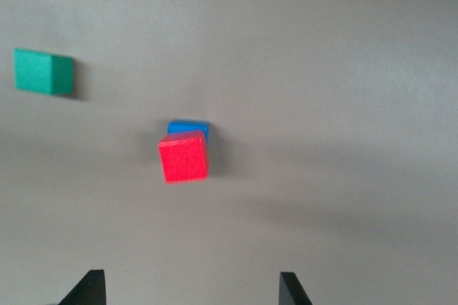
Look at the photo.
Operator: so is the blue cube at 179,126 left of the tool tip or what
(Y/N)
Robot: Y.
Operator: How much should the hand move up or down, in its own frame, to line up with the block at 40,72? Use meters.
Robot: The gripper should go 0.158 m up.
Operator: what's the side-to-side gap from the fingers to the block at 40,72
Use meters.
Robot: Just about 0.204 m to the left.
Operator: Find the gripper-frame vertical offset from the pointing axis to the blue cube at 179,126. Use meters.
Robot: Shift 0.092 m up.
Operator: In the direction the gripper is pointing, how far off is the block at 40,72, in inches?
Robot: 8.8 in along the approach axis.
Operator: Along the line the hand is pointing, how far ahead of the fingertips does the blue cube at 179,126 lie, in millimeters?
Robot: Around 225 mm to go.
